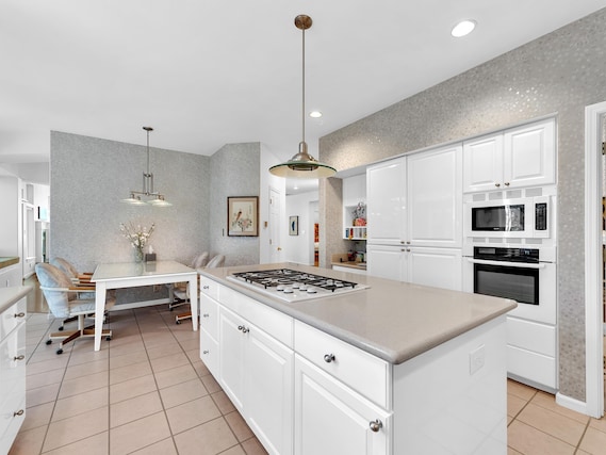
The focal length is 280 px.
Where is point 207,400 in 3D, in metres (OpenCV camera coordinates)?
(-0.72, 1.31, 2.17)

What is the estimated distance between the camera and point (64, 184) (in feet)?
14.2

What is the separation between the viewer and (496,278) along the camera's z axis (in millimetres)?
2336

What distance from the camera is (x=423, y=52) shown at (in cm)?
228

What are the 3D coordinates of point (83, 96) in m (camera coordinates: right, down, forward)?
(-2.39, -1.43, 3.17)

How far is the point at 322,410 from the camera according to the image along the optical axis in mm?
1092

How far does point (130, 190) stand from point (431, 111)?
15.3 ft

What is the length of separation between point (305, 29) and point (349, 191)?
250 centimetres

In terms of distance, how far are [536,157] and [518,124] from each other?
0.30 metres

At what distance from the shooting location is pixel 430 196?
2810 millimetres

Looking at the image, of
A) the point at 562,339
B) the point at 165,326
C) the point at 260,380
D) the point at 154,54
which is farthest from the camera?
the point at 165,326

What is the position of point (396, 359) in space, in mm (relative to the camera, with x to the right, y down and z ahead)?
(268, 375, 786)

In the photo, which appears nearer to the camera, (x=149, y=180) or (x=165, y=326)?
(x=165, y=326)

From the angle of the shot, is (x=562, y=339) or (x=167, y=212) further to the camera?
(x=167, y=212)

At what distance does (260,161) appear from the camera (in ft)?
15.7

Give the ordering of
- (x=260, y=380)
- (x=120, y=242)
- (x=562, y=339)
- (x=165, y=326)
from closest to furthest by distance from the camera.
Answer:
(x=260, y=380)
(x=562, y=339)
(x=165, y=326)
(x=120, y=242)

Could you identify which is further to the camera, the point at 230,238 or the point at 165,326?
the point at 230,238

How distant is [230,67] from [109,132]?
2.84 m

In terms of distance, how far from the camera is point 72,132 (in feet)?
14.2

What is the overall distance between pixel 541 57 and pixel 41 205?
11735 mm

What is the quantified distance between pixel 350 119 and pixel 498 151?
1.86 m

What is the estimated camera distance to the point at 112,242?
4657mm

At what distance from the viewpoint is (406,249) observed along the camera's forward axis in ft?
10.0
